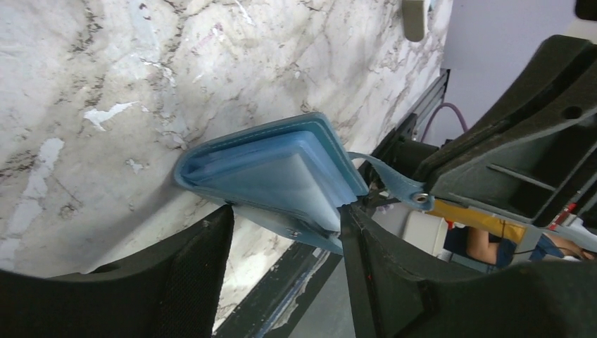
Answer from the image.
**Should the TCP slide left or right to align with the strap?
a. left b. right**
b.

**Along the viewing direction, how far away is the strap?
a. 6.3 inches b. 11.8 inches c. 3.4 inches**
a.

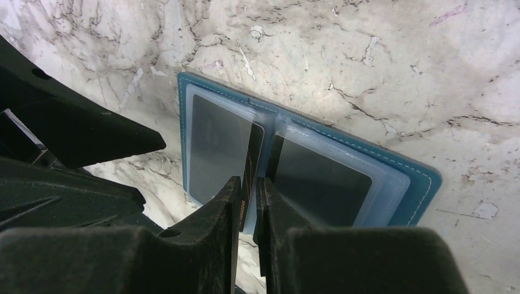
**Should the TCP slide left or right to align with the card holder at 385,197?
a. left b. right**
b.

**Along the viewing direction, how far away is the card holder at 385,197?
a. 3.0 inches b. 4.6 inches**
b.

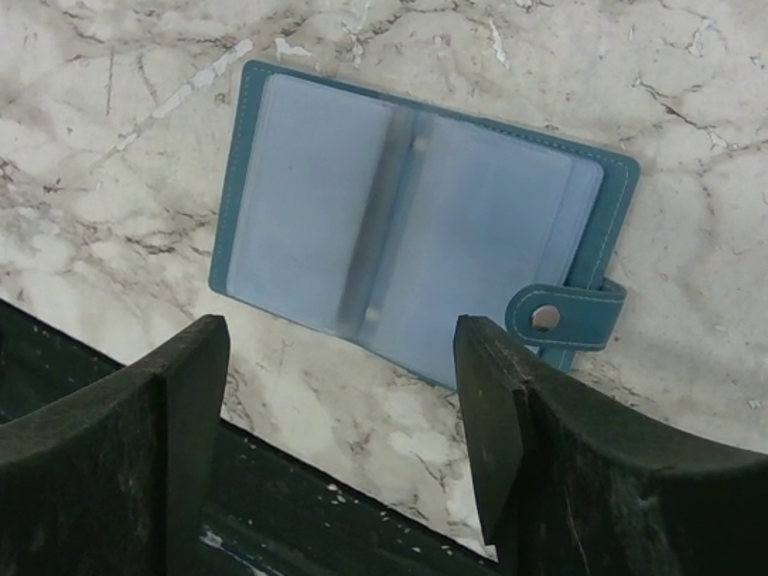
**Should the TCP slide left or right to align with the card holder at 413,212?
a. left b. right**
b.

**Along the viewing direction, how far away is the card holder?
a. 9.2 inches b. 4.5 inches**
a.

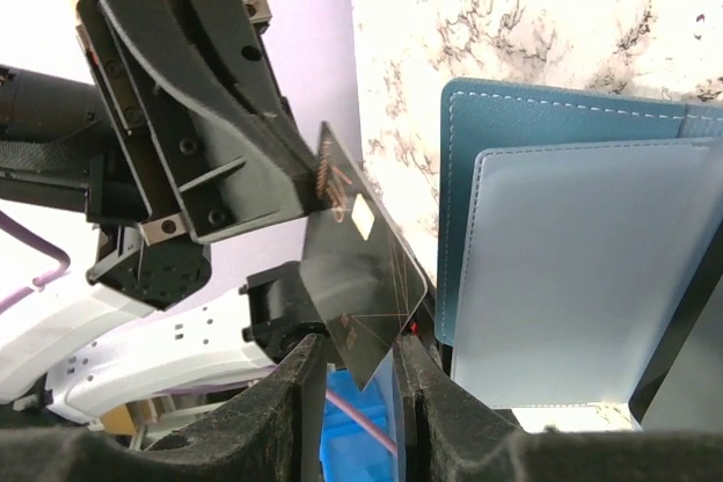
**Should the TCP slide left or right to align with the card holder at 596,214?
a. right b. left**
a.

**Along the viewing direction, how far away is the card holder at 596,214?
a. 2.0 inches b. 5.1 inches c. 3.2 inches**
b.

